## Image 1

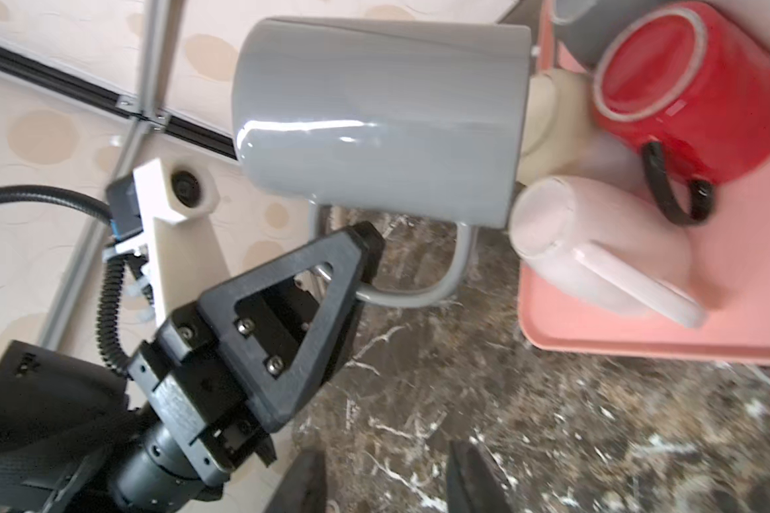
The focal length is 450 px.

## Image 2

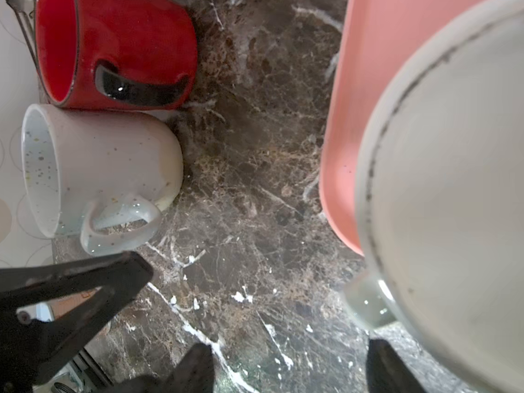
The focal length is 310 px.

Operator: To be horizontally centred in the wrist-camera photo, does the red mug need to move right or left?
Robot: right
